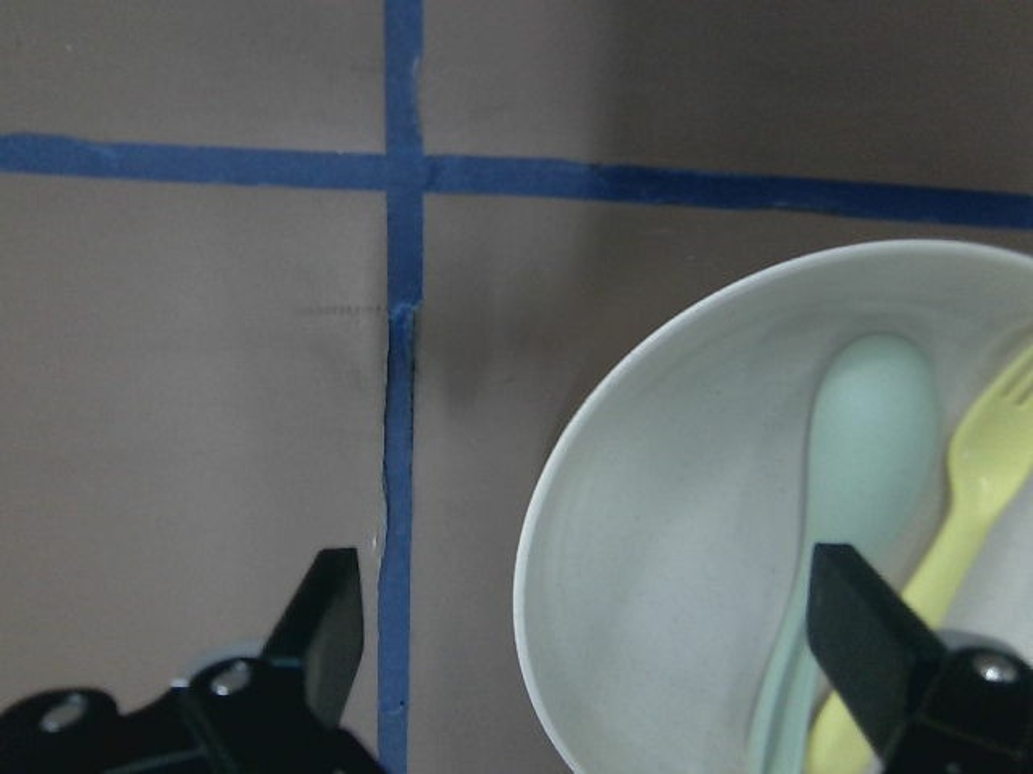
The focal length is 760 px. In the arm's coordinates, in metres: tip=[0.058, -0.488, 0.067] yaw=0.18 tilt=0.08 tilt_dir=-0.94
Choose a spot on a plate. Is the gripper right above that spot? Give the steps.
Plate: at (646, 550)
Spot straight below the gripper: (565, 451)
Offset right in the picture: about 0.025 m
Offset up in the picture: about -0.035 m
Picture right, in the arm's axes = (cos(yaw), sin(yaw)) = (cos(0.18), sin(0.18)) = (0.984, 0.179)
Picture up, in the arm's axes = (-sin(yaw), cos(yaw)) = (-0.179, 0.984)
Move = offset right * picture right + offset up * picture up = 0.025 * (0.984, 0.179) + (-0.035) * (-0.179, 0.984) = (0.031, -0.030) m
Target = tip + move = (0.058, -0.488) + (0.031, -0.030) = (0.089, -0.518) m
Distance to move = sqrt(0.031^2 + (-0.030)^2) = 0.043 m
Lined up (within 0.02 m)? 0.043 >= 0.02, so no
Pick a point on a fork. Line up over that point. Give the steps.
Fork: at (953, 532)
Spot straight below the gripper: (565, 451)
Offset right in the picture: about 0.114 m
Offset up in the picture: about -0.024 m
Picture right, in the arm's axes = (cos(yaw), sin(yaw)) = (cos(0.18), sin(0.18)) = (0.984, 0.179)
Picture up, in the arm's axes = (-sin(yaw), cos(yaw)) = (-0.179, 0.984)
Move = offset right * picture right + offset up * picture up = 0.114 * (0.984, 0.179) + (-0.024) * (-0.179, 0.984) = (0.116, -0.003) m
Target = tip + move = (0.058, -0.488) + (0.116, -0.003) = (0.174, -0.491) m
Distance to move = sqrt(0.116^2 + (-0.003)^2) = 0.116 m
Lined up to begin with (within 0.02 m)? 0.116 >= 0.02, so no
